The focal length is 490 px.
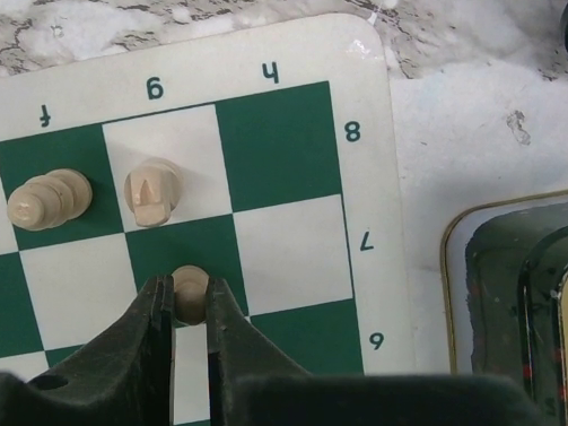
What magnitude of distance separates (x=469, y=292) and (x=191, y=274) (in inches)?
3.55

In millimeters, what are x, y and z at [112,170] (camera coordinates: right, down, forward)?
(-57, -14, 156)

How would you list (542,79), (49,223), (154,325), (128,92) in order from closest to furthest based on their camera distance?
(154,325), (49,223), (128,92), (542,79)

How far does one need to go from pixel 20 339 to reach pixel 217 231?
0.262 feet

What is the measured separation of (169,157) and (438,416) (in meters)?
0.14

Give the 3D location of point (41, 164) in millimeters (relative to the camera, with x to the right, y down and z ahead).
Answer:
(-80, -16, 152)

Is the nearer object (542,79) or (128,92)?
(128,92)

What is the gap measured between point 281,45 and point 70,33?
6.7 centimetres

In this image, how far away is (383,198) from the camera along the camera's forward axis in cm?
17.2

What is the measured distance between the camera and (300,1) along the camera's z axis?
0.16 metres

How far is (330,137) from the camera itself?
0.544 ft

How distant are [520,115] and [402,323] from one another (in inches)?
3.15

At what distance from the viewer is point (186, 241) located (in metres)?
0.16

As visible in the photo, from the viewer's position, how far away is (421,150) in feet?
0.56

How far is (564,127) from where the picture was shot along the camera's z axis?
179 mm

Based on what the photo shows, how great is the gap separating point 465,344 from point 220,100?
0.12m

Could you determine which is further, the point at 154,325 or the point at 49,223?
the point at 49,223

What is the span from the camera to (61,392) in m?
0.06

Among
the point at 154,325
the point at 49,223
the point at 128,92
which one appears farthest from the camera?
the point at 128,92

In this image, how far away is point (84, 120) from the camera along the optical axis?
15.2cm

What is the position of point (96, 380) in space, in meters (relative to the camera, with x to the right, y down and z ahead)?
(-0.028, 0.025, 0.069)

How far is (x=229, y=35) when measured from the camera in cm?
15.5
